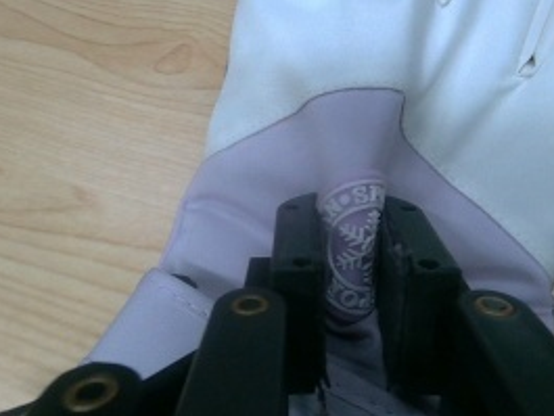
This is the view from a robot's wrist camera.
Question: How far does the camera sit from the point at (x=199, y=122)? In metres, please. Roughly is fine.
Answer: 0.15m.

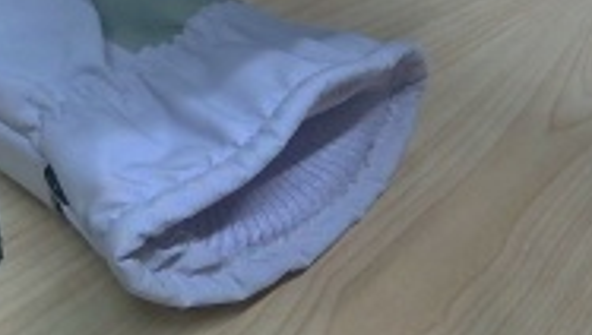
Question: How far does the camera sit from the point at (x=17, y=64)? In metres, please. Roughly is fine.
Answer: 0.17m.

